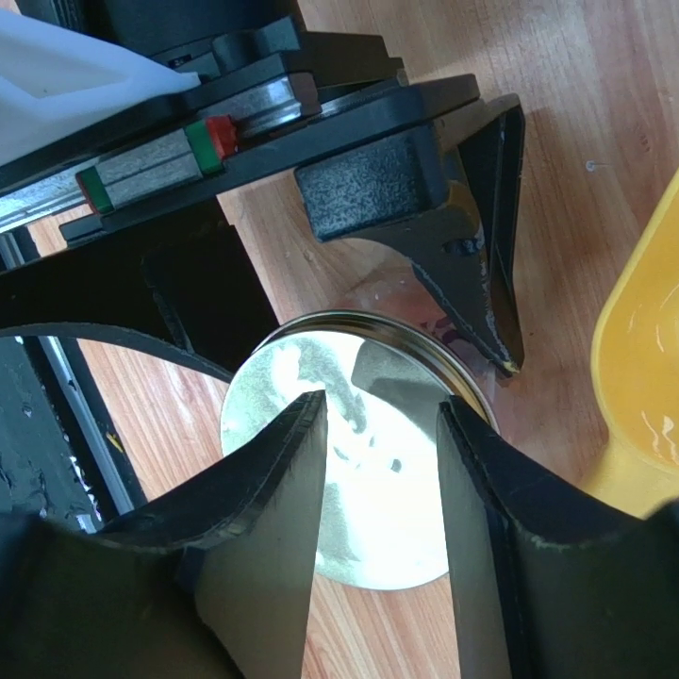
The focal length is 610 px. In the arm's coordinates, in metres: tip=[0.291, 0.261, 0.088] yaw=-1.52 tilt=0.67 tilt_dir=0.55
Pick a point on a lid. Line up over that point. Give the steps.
Lid: pixel (355, 355)
Going straight down, the gripper lands at: (395, 391)
Gap right in the picture ≈ -0.012 m
Gap up in the picture ≈ 0.009 m
Picture right, in the arm's axes = (cos(yaw), sin(yaw)) = (cos(-1.52), sin(-1.52)) = (0.051, -0.999)
Picture up, in the arm's axes = (-sin(yaw), cos(yaw)) = (0.999, 0.051)
Move = gap right * picture right + gap up * picture up = -0.012 * (0.051, -0.999) + 0.009 * (0.999, 0.051) = (0.008, 0.012) m
Goal = tip + move = (0.291, 0.261) + (0.008, 0.012) = (0.299, 0.273) m
Length of the move = sqrt(0.008^2 + 0.012^2) = 0.014 m
Already lined up (within 0.02 m)? 0.014 < 0.02, so yes
